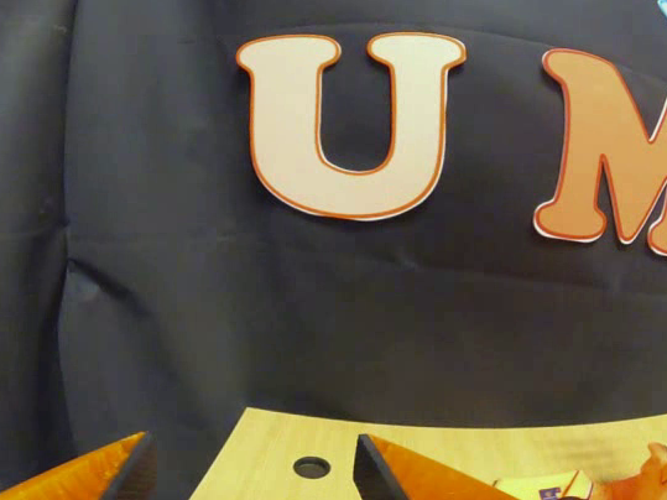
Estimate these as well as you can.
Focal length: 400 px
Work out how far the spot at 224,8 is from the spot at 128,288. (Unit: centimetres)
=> Approximately 58.2cm.
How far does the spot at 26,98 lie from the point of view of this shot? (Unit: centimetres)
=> Approximately 41.8cm.
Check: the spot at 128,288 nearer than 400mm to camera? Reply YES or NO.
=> NO.
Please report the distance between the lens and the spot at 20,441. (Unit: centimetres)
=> Approximately 39.5cm.
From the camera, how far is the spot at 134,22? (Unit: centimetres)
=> Approximately 51.9cm.
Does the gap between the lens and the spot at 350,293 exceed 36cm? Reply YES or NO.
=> YES.
